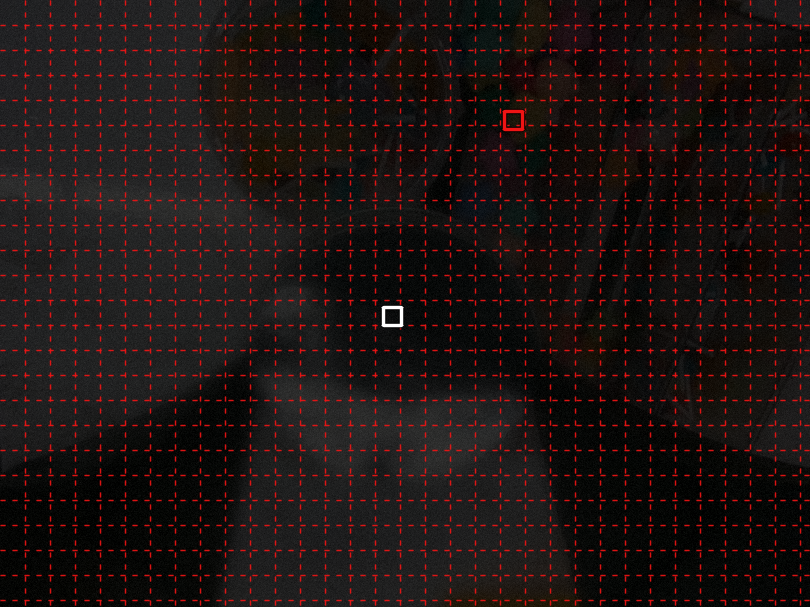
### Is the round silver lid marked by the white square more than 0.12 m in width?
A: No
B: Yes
A

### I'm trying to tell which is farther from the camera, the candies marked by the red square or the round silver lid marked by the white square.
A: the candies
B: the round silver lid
A

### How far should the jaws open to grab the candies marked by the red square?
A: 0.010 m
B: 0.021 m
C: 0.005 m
B

